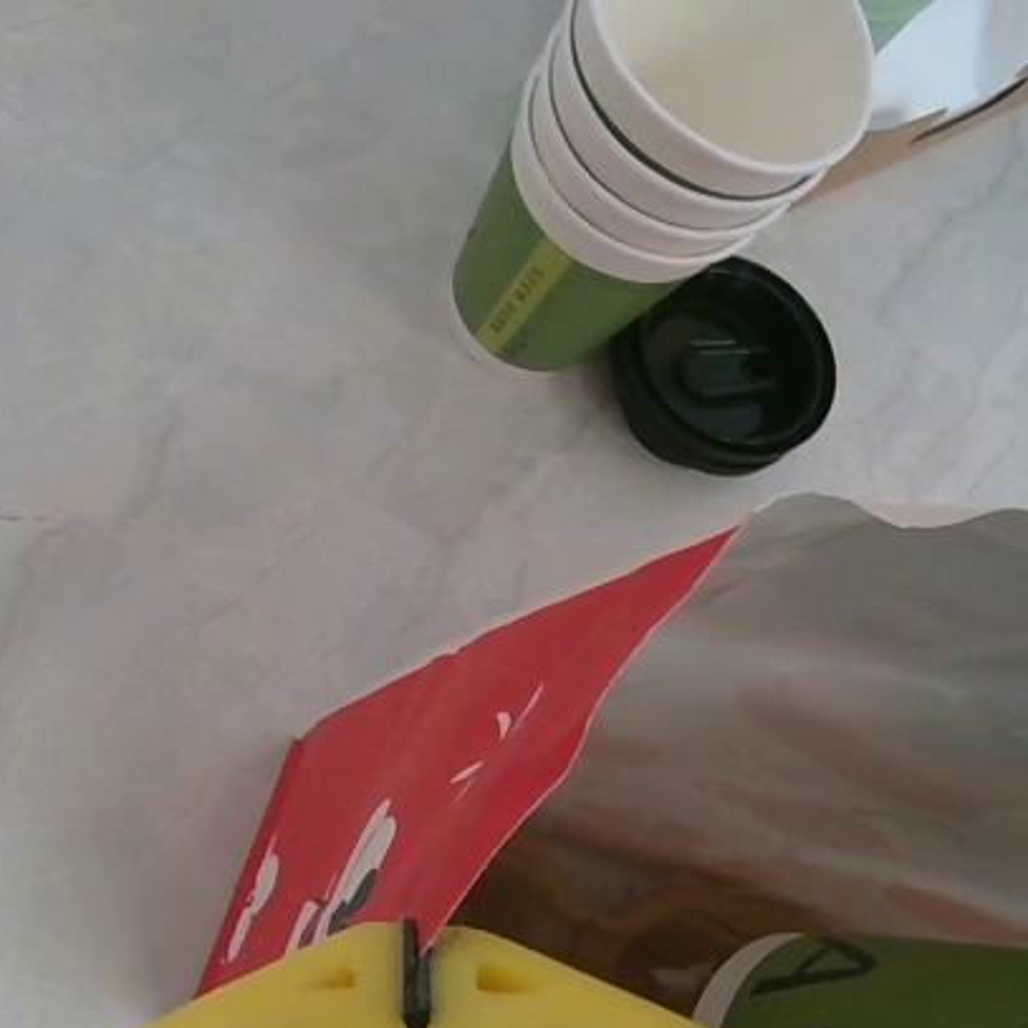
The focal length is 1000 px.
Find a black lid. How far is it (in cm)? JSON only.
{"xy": [726, 367], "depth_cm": 40.6}
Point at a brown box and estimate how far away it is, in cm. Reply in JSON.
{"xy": [895, 145], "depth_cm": 45.6}
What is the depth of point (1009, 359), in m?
0.485
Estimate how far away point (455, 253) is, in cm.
40.7
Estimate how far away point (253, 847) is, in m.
0.324
